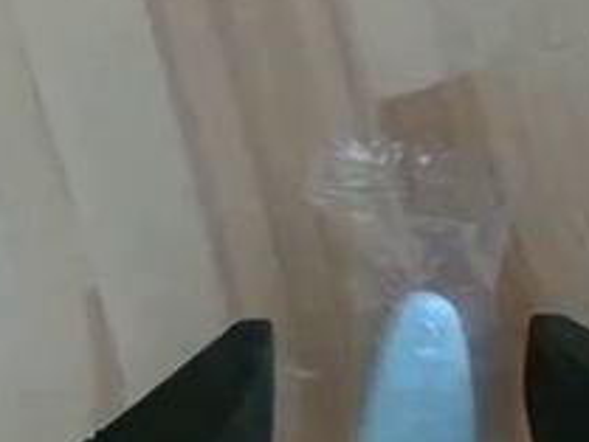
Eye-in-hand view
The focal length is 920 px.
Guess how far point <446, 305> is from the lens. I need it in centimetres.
11.0 centimetres
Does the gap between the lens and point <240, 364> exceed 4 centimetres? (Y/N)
Y
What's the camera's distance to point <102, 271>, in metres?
0.125 metres
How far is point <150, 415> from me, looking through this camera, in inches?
3.1 inches
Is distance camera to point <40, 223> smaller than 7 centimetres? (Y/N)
N
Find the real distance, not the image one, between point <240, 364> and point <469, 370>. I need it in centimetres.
3.5 centimetres
